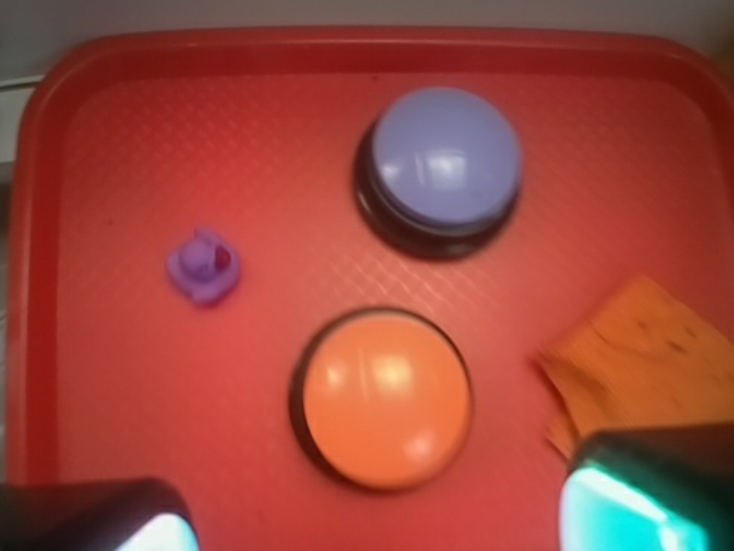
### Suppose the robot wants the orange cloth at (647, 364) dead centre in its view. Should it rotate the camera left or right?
right

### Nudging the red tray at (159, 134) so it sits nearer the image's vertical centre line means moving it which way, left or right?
right

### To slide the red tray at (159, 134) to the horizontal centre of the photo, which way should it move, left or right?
right

